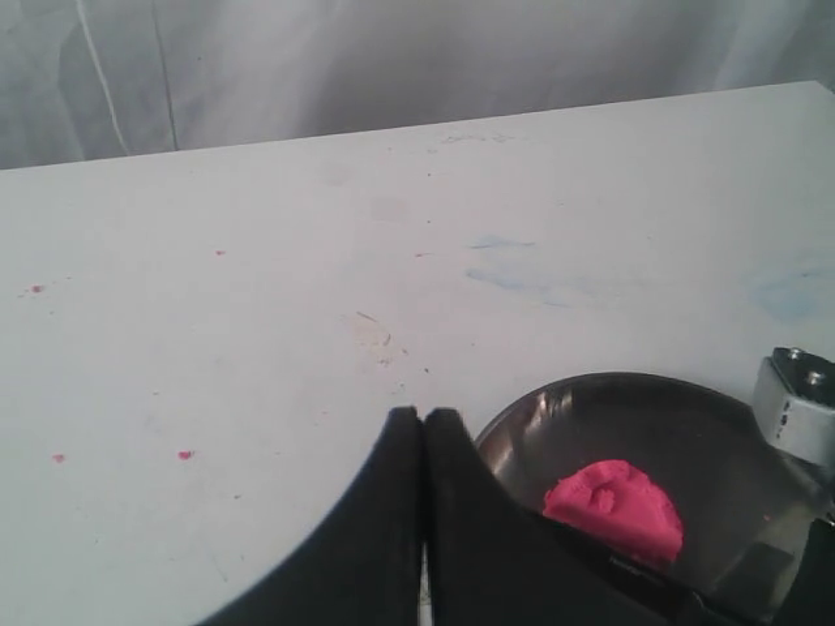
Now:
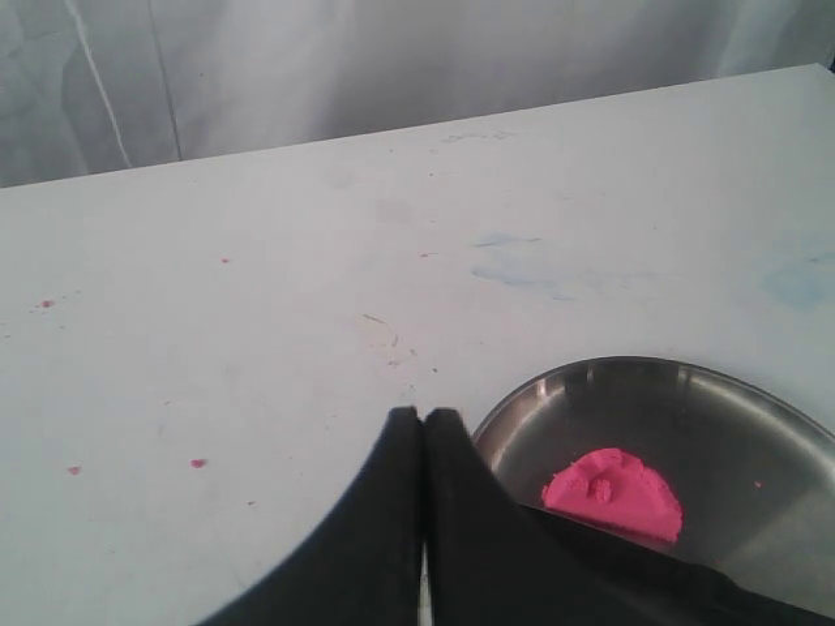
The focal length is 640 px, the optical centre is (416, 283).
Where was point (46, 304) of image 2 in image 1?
[36, 289]
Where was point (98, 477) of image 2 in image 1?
[80, 467]
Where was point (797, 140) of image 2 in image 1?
[794, 156]
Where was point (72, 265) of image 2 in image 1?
[61, 248]
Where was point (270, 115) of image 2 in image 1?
[269, 104]
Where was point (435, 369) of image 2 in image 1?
[428, 370]
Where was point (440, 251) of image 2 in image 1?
[437, 250]
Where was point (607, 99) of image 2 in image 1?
[608, 106]
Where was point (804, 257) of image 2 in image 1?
[797, 274]
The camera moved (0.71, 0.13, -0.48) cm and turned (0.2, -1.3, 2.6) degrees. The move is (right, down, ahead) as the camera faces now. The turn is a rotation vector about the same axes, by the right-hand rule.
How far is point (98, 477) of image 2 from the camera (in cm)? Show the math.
In image 1: (80, 467)
Lens distortion: small
With the camera's turn undone = (80, 467) rotated by (-0.2, 1.3, -2.6) degrees = (107, 482)
Shift in x = 107 - 98 = 9 px, too small to triangulate
Estimated depth ≈ 33.8 cm
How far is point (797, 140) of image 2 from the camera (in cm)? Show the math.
In image 1: (794, 156)
Lens distortion: small
With the camera's turn undone = (794, 156) rotated by (-0.2, 1.3, -2.6) degrees = (807, 139)
Shift in x = 807 - 797 = 10 px
Pixels from centre = 807 - 416 = 391 px
Depth = (focal length × move right - pixels from centre × move ahead) / shift = (640 × 0.71 - 391 × (-0.48)) / 10 = (454.4 - (-187.68)) / 10 = 642.08 / 10 = 64.2 cm
